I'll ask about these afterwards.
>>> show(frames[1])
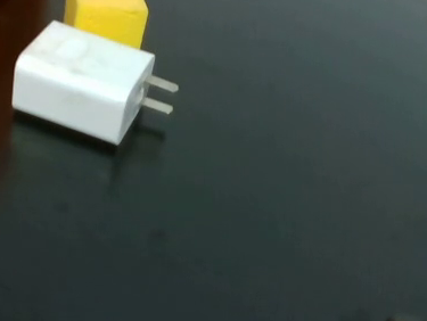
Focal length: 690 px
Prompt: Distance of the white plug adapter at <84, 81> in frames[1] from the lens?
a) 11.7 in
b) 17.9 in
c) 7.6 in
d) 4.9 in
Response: a

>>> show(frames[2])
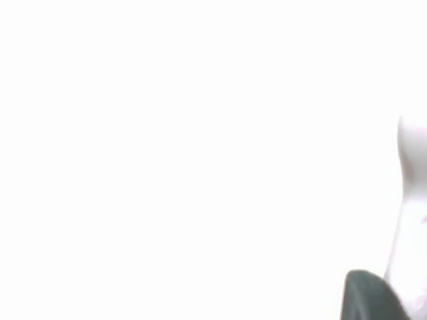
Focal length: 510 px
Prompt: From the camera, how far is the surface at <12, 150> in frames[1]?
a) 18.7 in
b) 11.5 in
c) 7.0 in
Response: b

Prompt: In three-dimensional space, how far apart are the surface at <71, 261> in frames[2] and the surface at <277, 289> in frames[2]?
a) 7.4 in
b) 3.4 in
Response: a

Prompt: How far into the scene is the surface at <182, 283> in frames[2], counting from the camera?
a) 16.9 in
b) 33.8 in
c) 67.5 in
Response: a

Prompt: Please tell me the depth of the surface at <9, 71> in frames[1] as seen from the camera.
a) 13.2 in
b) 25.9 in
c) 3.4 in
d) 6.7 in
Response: a

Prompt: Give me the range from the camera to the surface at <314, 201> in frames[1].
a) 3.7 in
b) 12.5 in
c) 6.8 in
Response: b

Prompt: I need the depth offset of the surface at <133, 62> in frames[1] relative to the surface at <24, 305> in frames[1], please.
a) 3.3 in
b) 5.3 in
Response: a

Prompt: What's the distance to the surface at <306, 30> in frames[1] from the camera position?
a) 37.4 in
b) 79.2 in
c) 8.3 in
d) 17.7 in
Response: d

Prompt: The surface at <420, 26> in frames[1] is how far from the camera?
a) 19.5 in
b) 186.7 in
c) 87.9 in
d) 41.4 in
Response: a

